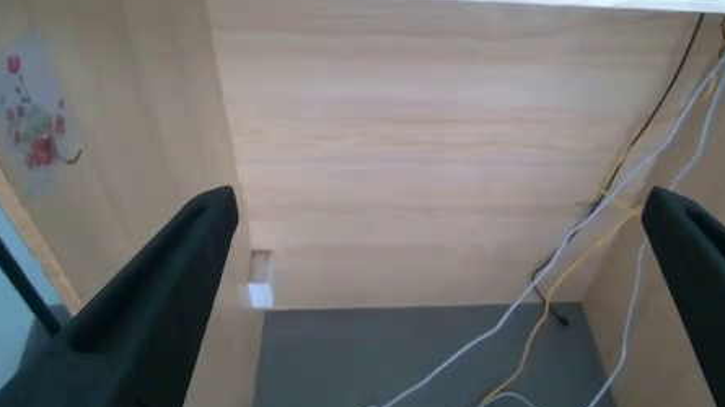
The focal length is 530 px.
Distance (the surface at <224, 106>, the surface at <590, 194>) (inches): 25.9
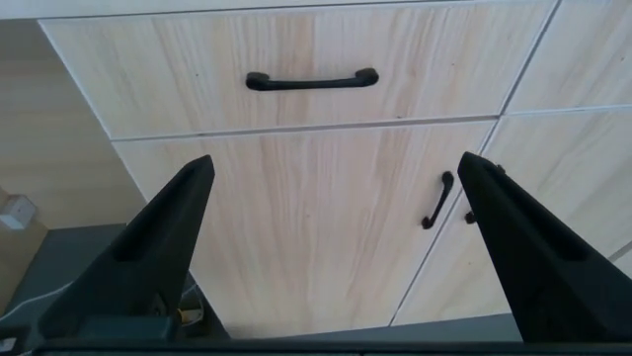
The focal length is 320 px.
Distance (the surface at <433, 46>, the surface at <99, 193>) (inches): 48.0
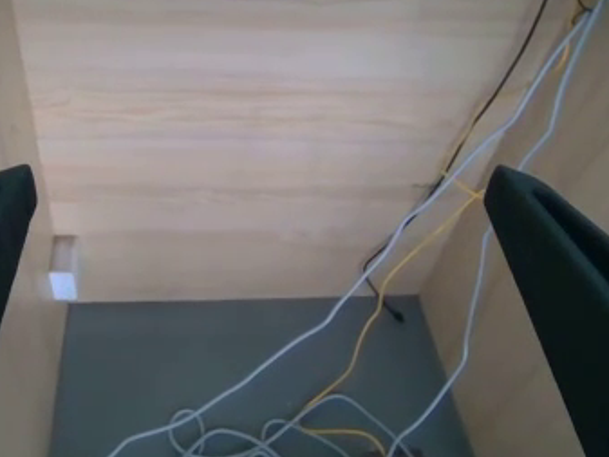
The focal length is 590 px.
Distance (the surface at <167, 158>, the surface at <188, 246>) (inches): 8.6
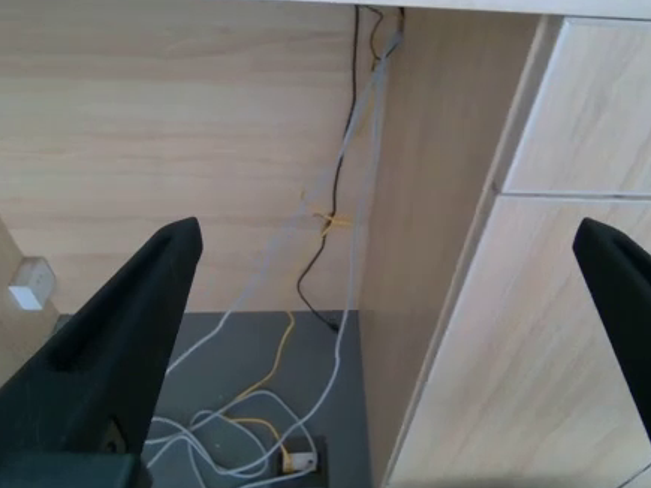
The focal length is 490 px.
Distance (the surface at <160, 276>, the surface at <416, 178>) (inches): 20.6
